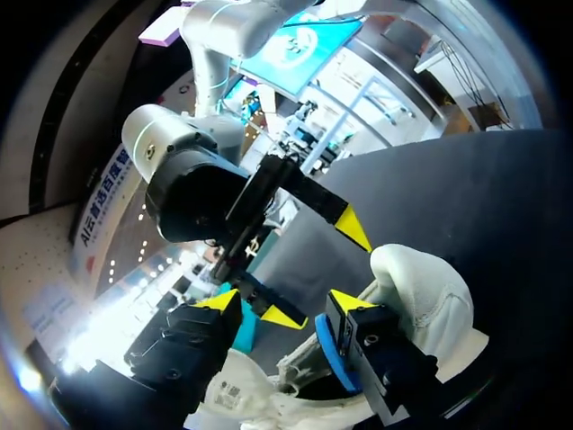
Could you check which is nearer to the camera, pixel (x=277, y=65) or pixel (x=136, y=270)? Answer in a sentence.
That would be pixel (x=277, y=65).
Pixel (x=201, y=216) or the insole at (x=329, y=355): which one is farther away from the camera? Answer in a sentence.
Pixel (x=201, y=216), it's more distant.
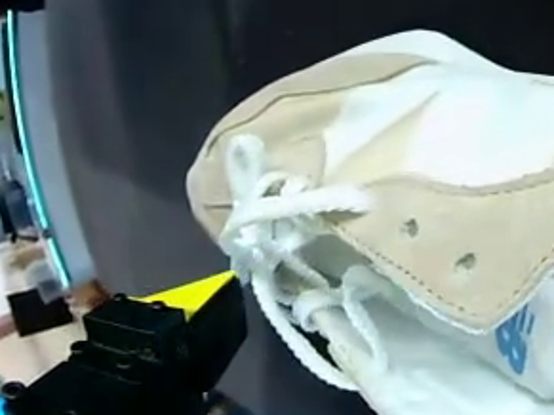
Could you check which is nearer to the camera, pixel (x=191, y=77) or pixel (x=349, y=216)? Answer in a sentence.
That would be pixel (x=349, y=216).
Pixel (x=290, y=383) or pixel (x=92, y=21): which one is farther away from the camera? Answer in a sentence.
Pixel (x=92, y=21), it's more distant.
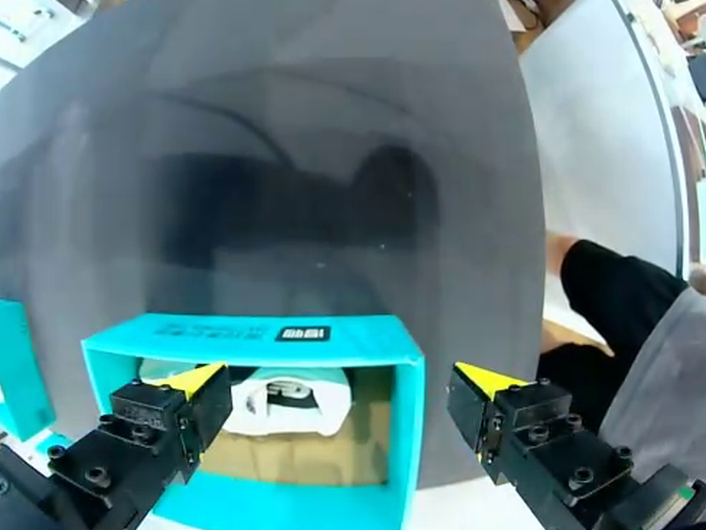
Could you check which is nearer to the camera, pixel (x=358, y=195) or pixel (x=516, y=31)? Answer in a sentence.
That would be pixel (x=358, y=195).
